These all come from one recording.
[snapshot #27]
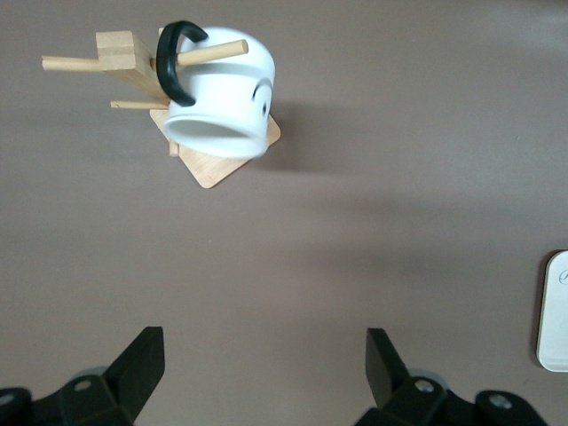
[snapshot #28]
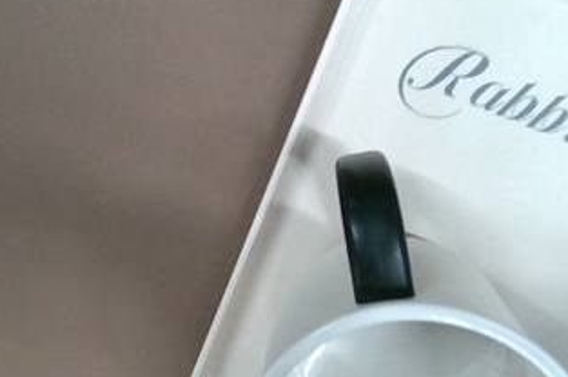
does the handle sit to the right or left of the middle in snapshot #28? right
